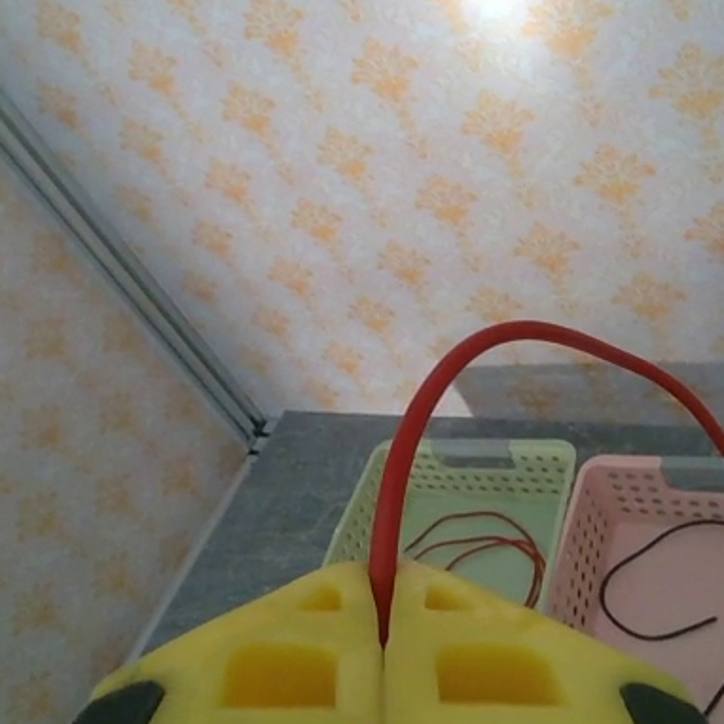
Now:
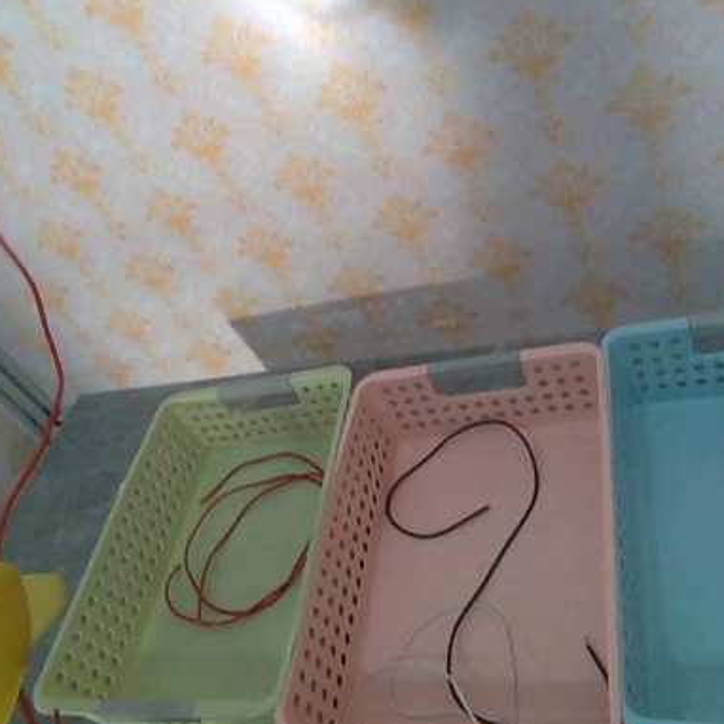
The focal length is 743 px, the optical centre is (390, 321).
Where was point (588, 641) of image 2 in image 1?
out of view
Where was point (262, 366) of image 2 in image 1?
[469, 412]
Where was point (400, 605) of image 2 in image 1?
hidden
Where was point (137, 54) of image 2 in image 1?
[395, 120]
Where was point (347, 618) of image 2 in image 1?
hidden
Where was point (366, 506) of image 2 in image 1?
[583, 594]
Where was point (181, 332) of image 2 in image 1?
[393, 371]
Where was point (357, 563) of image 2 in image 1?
hidden
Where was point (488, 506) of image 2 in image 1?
[716, 618]
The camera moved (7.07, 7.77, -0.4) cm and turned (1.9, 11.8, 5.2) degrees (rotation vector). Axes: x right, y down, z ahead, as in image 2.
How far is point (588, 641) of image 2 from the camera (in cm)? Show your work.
Same point in image 1: out of view, so can't triangulate
Depth by eye ~ 49.4 cm
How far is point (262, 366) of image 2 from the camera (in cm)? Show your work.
Same point in image 1: (469, 412)
Lens distortion: small
Corrected for the turn = (469, 412) rotated by (-1.9, -11.8, -5.2) degrees = (325, 436)
Disparity in y = 436 - 366 = 70 px
Pixels from centre = 436 - 321 = 115 px
Depth = (focal length * move down - pixels from centre * move ahead) / disparity = (743 * 7.77 - 115 * (-0.4)) / 70 = (5773.11 - (-46)) / 70 = 5819.11 / 70 = 83.1 cm
